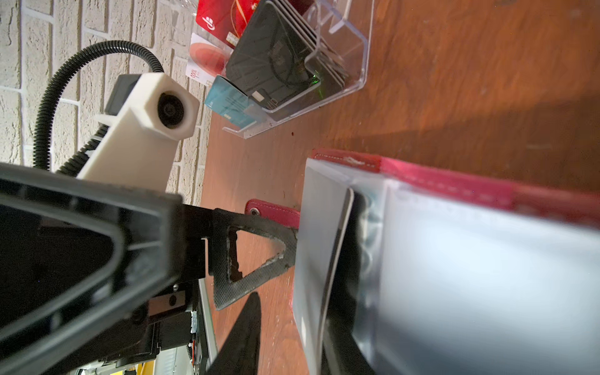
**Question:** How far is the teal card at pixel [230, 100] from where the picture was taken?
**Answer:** 0.211 meters.

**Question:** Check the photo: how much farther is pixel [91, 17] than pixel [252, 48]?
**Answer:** 0.362 meters.

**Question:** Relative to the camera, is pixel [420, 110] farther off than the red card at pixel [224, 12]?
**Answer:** No.

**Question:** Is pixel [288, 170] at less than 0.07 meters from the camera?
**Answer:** No.

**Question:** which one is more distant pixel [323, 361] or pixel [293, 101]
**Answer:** Pixel [293, 101].

